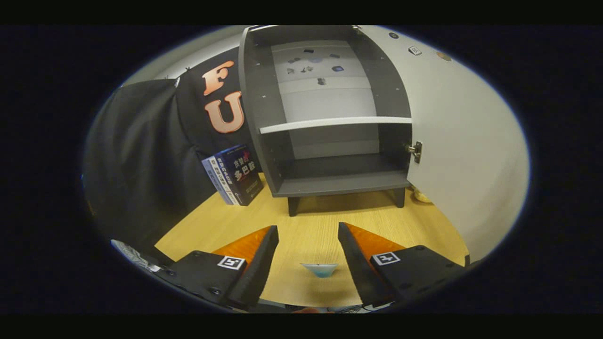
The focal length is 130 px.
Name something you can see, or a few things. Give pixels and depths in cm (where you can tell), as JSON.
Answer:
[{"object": "white cabinet door", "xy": [466, 155]}, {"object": "wooden table", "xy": [311, 226]}, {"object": "pale shelf", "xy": [335, 122], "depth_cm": 36.2}]

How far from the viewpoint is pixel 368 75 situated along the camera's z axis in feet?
1.614

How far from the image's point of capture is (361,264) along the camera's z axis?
0.072 meters

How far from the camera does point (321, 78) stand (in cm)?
54.3

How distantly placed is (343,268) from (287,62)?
2.841 ft

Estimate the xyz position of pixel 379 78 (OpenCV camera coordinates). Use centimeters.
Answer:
(35.0, -40.2, 42.2)

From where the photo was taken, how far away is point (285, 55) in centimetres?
50.3

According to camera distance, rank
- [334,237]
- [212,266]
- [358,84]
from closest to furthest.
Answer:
[212,266] → [334,237] → [358,84]

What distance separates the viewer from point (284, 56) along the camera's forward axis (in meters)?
0.506

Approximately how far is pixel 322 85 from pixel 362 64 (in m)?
0.256

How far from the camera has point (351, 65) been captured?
19.43 inches

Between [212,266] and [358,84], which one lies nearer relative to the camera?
[212,266]

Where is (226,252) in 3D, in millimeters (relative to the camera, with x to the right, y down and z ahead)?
(-62, 70, 81)

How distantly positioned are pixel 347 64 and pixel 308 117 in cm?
36.4

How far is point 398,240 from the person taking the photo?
0.942ft

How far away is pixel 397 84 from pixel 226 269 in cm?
60.1

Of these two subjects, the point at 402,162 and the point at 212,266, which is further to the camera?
the point at 402,162

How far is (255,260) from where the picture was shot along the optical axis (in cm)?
7.8
